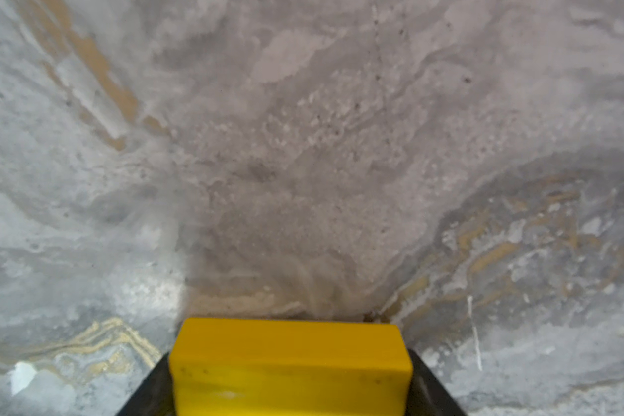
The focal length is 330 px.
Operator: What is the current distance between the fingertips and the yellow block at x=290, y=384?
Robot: Approx. 0.017 m
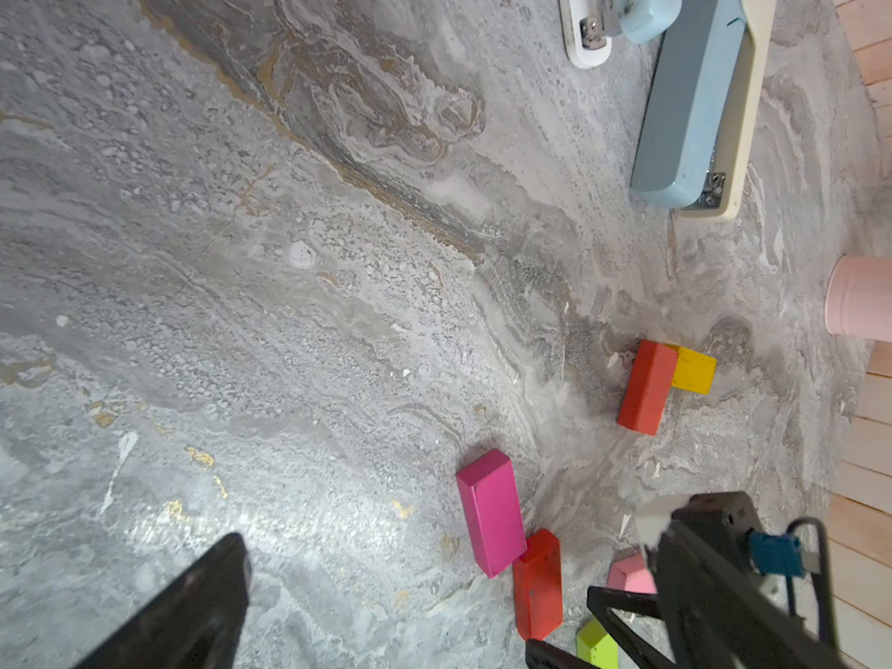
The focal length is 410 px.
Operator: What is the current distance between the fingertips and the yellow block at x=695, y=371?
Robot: Approx. 0.280 m
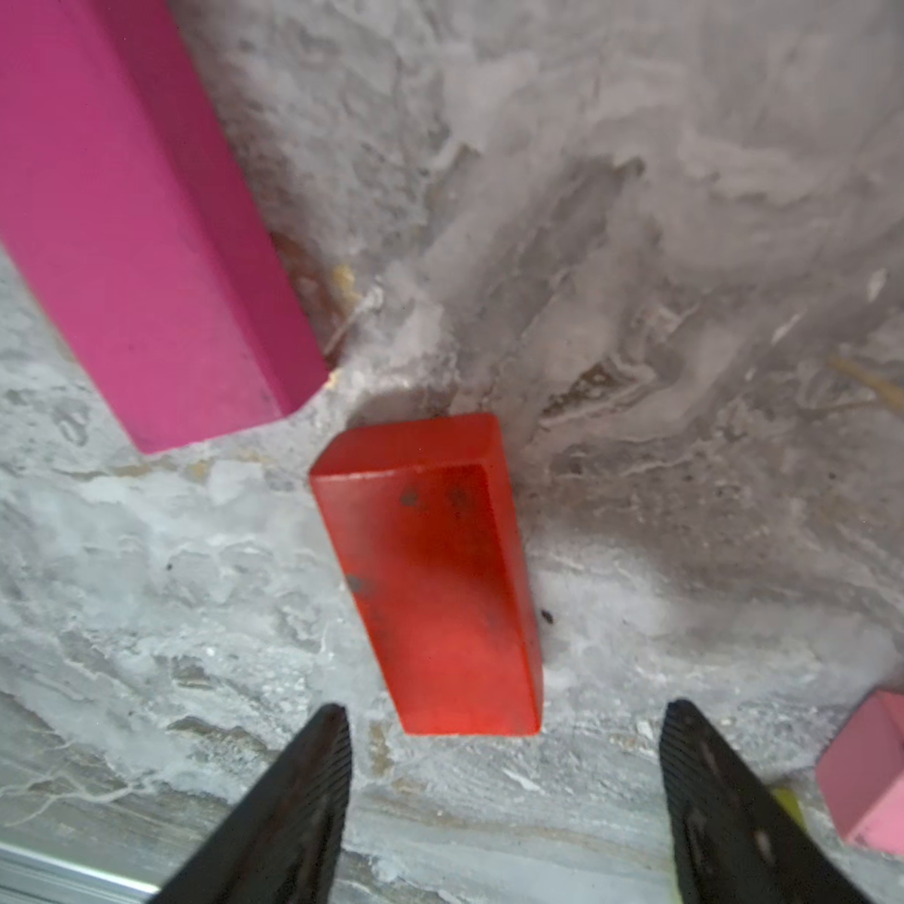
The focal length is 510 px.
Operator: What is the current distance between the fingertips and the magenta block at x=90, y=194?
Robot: Approx. 0.100 m
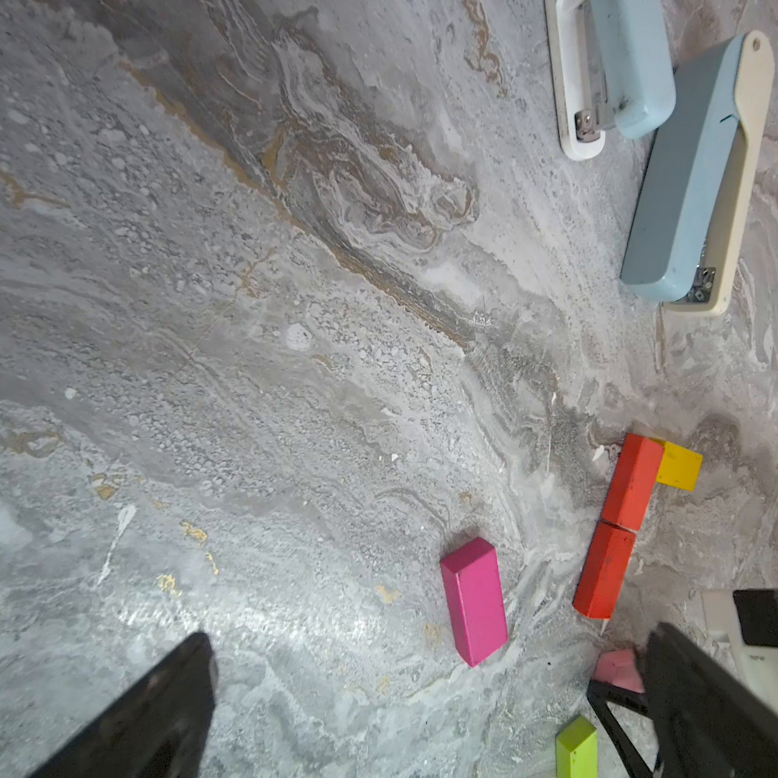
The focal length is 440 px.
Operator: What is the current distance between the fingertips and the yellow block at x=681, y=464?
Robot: Approx. 0.293 m
